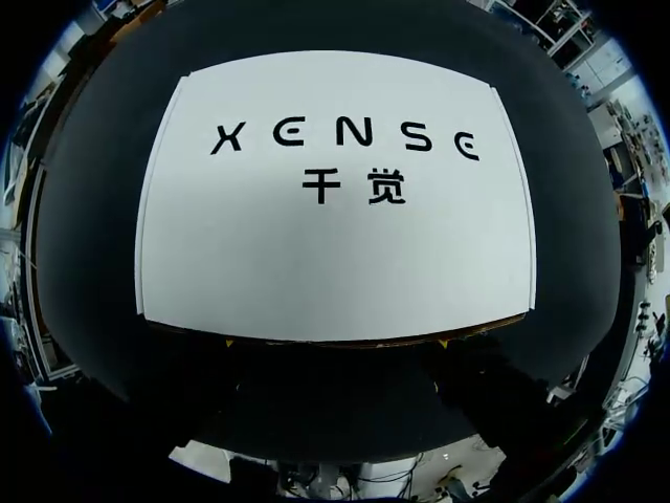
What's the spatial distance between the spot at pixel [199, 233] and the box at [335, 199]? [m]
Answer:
0.051 meters.
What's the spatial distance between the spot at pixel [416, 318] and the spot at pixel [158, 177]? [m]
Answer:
0.123 meters.
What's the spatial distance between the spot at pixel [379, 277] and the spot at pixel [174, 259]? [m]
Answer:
0.077 meters.
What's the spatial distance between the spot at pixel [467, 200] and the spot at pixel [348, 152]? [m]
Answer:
0.051 meters.
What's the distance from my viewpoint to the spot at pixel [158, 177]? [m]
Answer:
0.072 meters.
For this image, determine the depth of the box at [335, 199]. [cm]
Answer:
7.3 centimeters.
